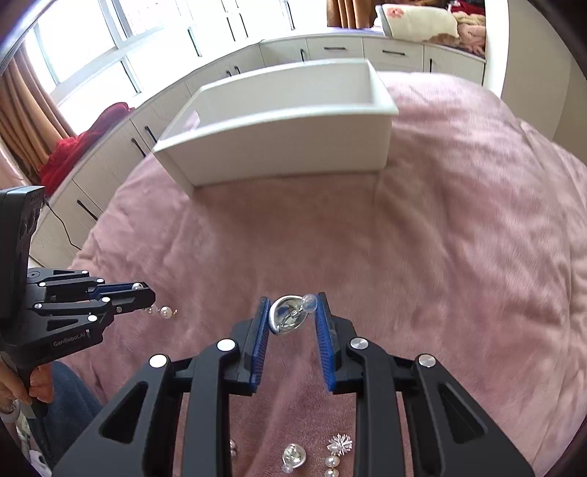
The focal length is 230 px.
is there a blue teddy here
no
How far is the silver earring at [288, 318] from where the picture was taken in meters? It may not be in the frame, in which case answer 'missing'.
0.109 meters
